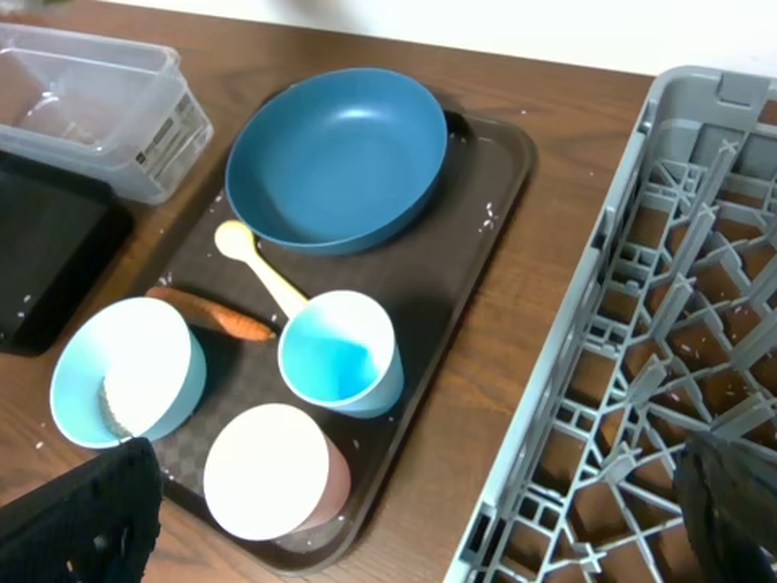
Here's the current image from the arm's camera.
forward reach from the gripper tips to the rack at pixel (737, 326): 25.0 cm.
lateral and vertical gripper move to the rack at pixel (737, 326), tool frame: 22.8 cm right, then 10.3 cm down.
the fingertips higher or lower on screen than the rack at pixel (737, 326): Lower.
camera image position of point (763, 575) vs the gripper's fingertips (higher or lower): Lower.
